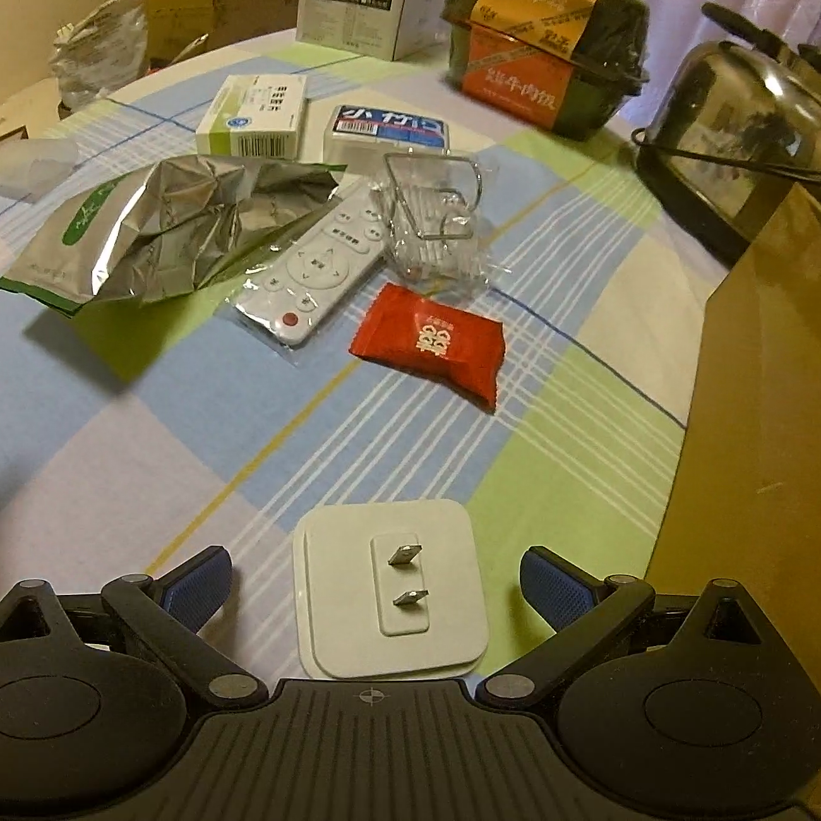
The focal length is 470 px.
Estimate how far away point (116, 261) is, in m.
0.156
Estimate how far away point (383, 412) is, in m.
0.202
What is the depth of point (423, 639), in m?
0.132
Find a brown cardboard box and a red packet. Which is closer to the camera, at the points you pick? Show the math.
Brown cardboard box: pixel (773, 500), depth ≈ 11.2 cm
Red packet: pixel (408, 331), depth ≈ 20.6 cm
Compare the depths: 11.2 < 20.6
Closer: brown cardboard box
